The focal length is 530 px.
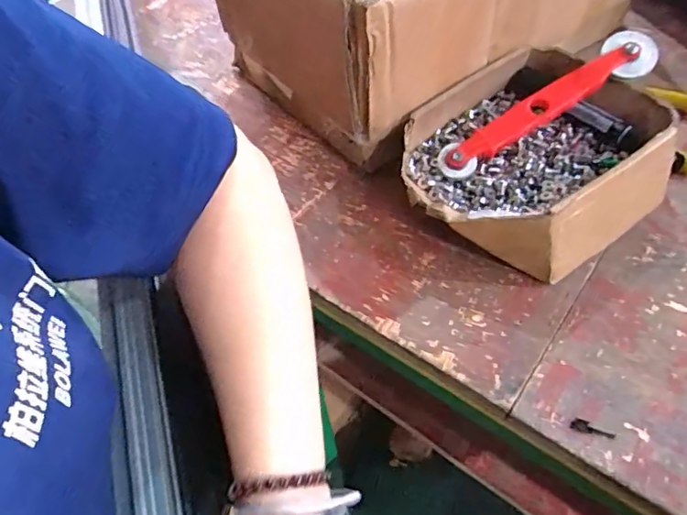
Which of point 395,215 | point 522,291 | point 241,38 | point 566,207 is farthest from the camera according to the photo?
point 241,38

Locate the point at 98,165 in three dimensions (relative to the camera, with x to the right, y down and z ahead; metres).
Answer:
(-0.103, -0.039, 0.223)

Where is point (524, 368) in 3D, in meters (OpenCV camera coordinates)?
(0.124, 0.076, 0.364)

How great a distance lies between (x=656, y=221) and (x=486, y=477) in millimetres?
277

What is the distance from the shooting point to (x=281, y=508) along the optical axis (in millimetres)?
227

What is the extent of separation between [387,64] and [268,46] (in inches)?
5.25

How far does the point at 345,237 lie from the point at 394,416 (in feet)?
0.681

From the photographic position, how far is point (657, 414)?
13.39 inches

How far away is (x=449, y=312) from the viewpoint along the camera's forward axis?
1.293ft

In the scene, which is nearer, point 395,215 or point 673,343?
point 673,343

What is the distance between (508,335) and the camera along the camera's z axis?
38.2 centimetres

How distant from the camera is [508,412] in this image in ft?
1.147

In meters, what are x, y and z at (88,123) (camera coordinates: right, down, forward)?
(-0.103, -0.054, 0.214)

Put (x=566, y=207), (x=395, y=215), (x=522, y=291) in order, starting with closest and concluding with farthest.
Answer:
(x=566, y=207) → (x=522, y=291) → (x=395, y=215)

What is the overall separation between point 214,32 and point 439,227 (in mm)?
454

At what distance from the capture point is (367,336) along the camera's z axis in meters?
0.412

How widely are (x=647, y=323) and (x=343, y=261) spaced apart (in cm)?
22.6

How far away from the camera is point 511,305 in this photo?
395mm

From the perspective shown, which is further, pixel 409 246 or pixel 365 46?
pixel 409 246

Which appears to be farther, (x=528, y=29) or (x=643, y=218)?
(x=528, y=29)

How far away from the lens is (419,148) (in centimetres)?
47.9

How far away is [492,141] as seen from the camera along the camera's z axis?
0.449 m

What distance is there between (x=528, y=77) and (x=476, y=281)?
21.2 cm
